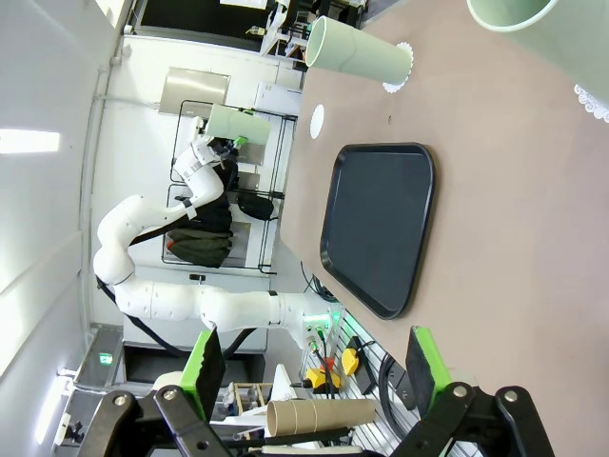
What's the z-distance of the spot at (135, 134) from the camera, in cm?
~381 cm.
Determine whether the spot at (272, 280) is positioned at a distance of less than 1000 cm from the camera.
Yes.
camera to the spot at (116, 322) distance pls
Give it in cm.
~455 cm.
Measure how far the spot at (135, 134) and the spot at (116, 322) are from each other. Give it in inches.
~107 in.
